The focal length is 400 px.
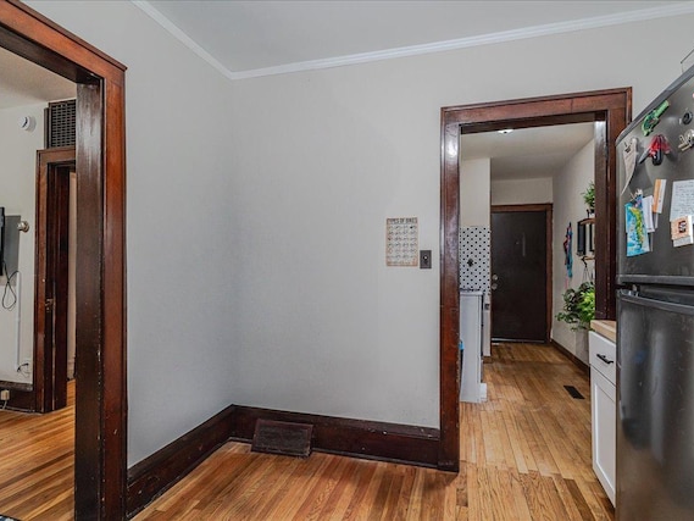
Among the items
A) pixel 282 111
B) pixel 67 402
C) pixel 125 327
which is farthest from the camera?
pixel 67 402

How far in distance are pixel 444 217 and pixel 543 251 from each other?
174 inches

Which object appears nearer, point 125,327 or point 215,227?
point 125,327

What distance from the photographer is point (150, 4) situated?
6.59 ft

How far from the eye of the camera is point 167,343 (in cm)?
219

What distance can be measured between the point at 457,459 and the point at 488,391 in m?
1.66

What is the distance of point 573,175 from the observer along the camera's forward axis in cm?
486

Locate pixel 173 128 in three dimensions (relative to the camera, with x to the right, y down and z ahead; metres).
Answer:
(-0.95, -0.72, 2.22)

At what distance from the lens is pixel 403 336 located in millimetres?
2461

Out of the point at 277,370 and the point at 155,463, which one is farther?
the point at 277,370

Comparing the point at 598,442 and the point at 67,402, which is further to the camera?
the point at 67,402

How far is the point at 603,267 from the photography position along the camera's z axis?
2.17 meters

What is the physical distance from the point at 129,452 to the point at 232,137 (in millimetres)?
1963

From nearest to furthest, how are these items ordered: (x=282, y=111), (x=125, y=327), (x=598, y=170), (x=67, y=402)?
(x=125, y=327) → (x=598, y=170) → (x=282, y=111) → (x=67, y=402)

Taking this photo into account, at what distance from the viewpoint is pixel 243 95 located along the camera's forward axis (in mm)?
2769

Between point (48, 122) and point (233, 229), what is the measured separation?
2.01 metres

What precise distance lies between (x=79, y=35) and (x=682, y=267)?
2295 millimetres

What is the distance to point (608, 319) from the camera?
2.15 m

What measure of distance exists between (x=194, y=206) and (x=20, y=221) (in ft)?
7.10

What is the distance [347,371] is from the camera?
257cm

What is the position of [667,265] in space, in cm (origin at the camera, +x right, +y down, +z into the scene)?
(89, 1, 111)

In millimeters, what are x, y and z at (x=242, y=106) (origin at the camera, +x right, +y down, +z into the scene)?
(-721, -1056, 2771)

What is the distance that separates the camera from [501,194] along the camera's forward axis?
6.25 meters
